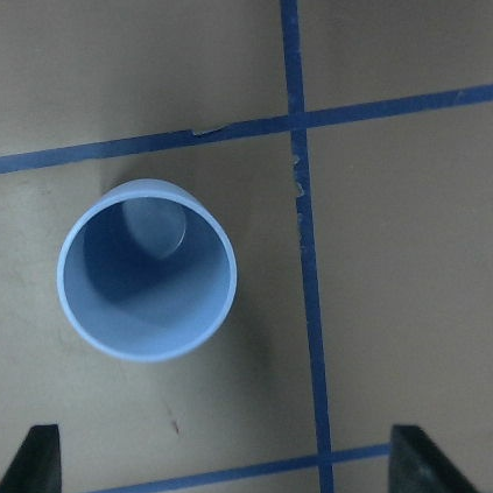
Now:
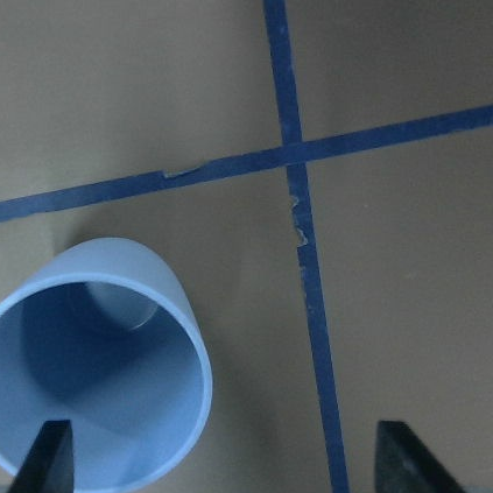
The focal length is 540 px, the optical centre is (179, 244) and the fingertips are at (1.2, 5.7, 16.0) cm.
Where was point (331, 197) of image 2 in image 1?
[324, 158]
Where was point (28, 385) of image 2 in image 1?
[89, 287]
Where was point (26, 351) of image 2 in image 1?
[87, 265]
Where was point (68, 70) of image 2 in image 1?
[120, 45]
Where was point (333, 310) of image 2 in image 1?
[322, 251]
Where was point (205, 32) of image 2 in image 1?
[232, 19]
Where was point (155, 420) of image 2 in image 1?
[184, 316]
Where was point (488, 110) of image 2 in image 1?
[454, 93]
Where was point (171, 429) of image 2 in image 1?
[196, 322]
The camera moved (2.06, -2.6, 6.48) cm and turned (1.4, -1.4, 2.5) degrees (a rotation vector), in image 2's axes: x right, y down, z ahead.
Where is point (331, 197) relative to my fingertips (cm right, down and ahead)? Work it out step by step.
In image 1: (324, 158)
Lens distortion: small
Corrected for the turn = (324, 158) rotated by (-1.4, 1.4, -2.5) degrees = (334, 164)
Shift in y = 164 - 197 = -33 px
Pixels from centre = 164 - 244 = -80 px
Depth = (focal length × move down - pixels from centre × move ahead) / shift = (540 × (-2.6) - (-80) × 6.48) / (-33) = (-1404 - (-518.4)) / (-33) = -885.6 / (-33) = 26.8 cm
Right of the camera = (x - centre x) × depth / focal length = (331 - 179) × 26.8 / 540 = 7.5 cm
Down from the camera = (y - centre y) × depth / focal length = (197 - 244) × 26.8 / 540 = -2.3 cm
Offset = (right, down, depth) - fingertips = (7.5, -2.3, 26.8) - (1.2, 5.7, 16.0) = (6.3, -8.0, 10.8) cm
Between the fingers? no
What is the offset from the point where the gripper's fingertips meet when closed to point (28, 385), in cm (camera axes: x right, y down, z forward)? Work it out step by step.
In image 1: (89, 287)
Lens distortion: small
Corrected for the turn = (89, 287) rotated by (-1.4, 1.4, -2.5) degrees = (105, 304)
Shift in y = 304 - 385 = -81 px
Pixels from centre = 304 - 244 = 60 px
Depth = (focal length × move down - pixels from centre × move ahead) / shift = (540 × (-2.6) - 60 × 6.48) / (-81) = (-1404 - 388.8) / (-81) = -1792.8 / (-81) = 22.1 cm
Right of the camera = (x - centre x) × depth / focal length = (28 - 179) × 22.1 / 540 = -6.2 cm
Down from the camera = (y - centre y) × depth / focal length = (385 - 244) × 22.1 / 540 = 5.8 cm
Offset = (right, down, depth) - fingertips = (-6.2, 5.8, 22.1) - (1.2, 5.7, 16.0) = (-7.4, 0.1, 6.1) cm
Between the fingers? no
